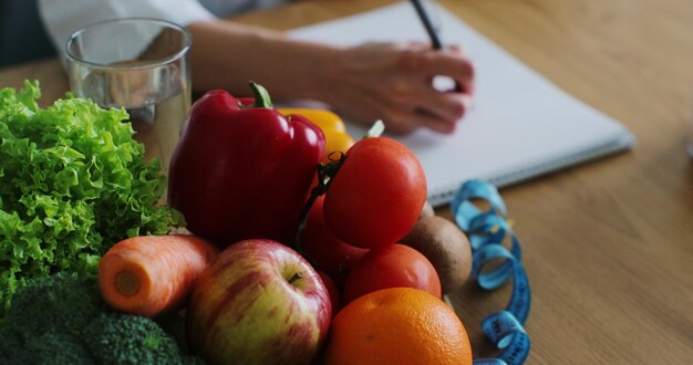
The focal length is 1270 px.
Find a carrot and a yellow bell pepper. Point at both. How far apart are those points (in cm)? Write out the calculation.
Carrot: pixel (152, 272), depth ≈ 64.0 cm
Yellow bell pepper: pixel (327, 127), depth ≈ 85.3 cm
Difference across the image ≈ 11.8 cm
Depth difference = 85.3 − 64.0 = 21.3 cm
Straight-line distance = √(difference across the image² + depth difference²) = √(11.8² + 21.3²) = 24.4 cm
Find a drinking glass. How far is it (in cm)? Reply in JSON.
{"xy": [136, 76], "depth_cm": 84.3}
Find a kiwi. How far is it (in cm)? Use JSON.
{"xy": [443, 250], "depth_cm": 77.3}
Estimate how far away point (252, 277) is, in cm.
65.5
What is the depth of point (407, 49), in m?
1.077
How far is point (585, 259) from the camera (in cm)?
87.2
